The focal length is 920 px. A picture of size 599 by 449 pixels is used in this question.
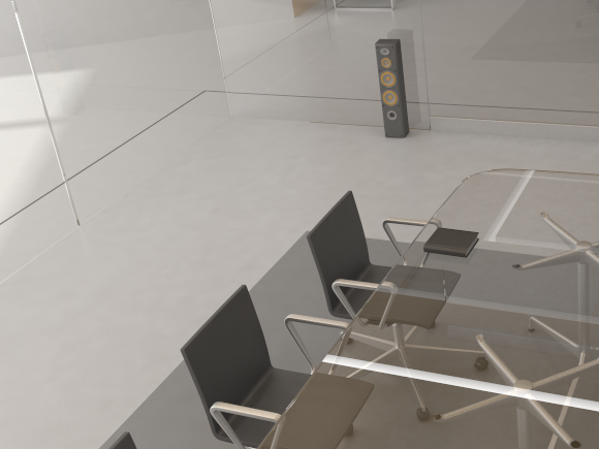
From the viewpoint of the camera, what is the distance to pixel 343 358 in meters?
3.13

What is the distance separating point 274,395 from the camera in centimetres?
349

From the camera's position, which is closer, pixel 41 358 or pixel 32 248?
pixel 41 358

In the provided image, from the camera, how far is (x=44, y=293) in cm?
533

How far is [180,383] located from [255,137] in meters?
2.94

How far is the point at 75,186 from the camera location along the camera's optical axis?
5.96 metres

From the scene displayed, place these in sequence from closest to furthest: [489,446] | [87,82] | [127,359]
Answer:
[489,446]
[127,359]
[87,82]

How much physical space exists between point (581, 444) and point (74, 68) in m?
4.24

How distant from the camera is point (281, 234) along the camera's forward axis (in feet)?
18.1

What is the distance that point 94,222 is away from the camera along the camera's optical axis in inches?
238

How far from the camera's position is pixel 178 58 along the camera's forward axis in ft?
22.1

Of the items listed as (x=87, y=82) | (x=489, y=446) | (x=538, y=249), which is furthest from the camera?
(x=87, y=82)

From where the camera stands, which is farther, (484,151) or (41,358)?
(484,151)

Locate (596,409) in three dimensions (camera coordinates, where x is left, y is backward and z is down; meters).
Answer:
(-0.89, -2.70, 0.56)

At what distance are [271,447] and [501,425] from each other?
0.69 m

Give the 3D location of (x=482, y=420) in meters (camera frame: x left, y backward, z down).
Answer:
(-0.55, -2.74, 0.59)

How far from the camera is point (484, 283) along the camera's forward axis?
340 centimetres

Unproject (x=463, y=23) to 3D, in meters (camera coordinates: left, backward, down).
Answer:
(-1.10, -6.08, -1.36)

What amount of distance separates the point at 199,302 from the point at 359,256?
120cm

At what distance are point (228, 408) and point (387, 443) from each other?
0.63 metres

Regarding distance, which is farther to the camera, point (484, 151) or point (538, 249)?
point (484, 151)

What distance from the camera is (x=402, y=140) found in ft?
21.4

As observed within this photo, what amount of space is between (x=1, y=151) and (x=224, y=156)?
175 centimetres
